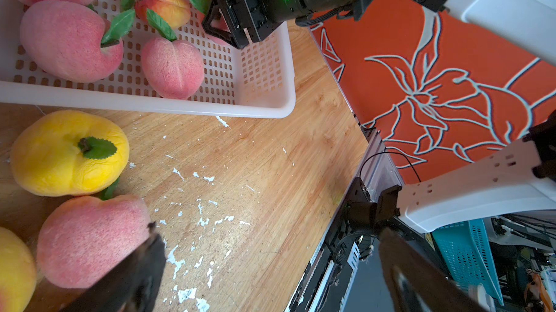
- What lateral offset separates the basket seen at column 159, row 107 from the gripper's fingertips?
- Close to 0.10 m to the left.
